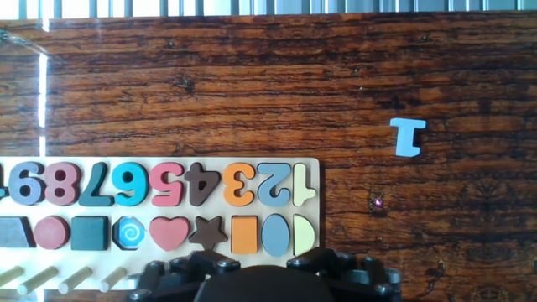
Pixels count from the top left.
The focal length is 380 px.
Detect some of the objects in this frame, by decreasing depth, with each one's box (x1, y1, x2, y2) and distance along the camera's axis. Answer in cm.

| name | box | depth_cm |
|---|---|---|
| light blue puzzle piece | [390, 117, 426, 157] | 41.9 |
| colorful wooden number | [44, 162, 81, 206] | 41.5 |
| wooden number puzzle board | [0, 157, 321, 289] | 41.5 |
| colorful wooden number | [8, 162, 45, 206] | 41.5 |
| light blue puzzle piece | [117, 217, 145, 249] | 41.4 |
| colorful wooden number | [185, 163, 220, 206] | 41.4 |
| colorful wooden number | [112, 163, 149, 206] | 41.3 |
| colorful wooden number | [293, 163, 316, 206] | 41.1 |
| dark brown star block | [189, 216, 227, 250] | 41.1 |
| red heart block | [149, 217, 190, 252] | 41.0 |
| colorful wooden number | [258, 164, 291, 207] | 41.0 |
| colorful wooden number | [223, 163, 255, 206] | 41.0 |
| blue oval block | [261, 214, 290, 257] | 40.9 |
| colorful wooden number | [149, 163, 184, 206] | 40.9 |
| orange rectangle block | [232, 216, 258, 254] | 40.9 |
| red circle block | [34, 216, 70, 250] | 40.9 |
| dark green square block | [71, 216, 110, 251] | 40.8 |
| colorful wooden number | [79, 162, 114, 206] | 40.8 |

